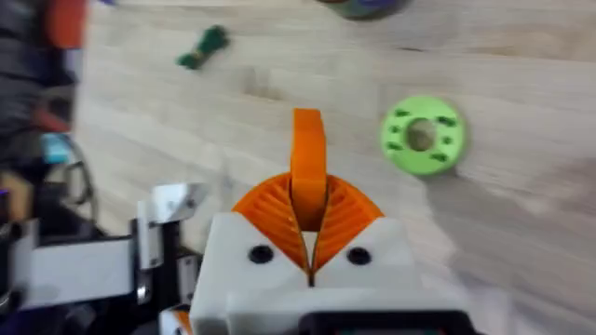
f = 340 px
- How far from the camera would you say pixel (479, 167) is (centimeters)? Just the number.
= 36.3
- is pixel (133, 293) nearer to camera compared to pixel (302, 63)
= yes
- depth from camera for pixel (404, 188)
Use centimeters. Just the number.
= 40.3
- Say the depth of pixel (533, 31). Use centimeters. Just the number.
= 34.4
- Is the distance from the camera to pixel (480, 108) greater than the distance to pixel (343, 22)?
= no
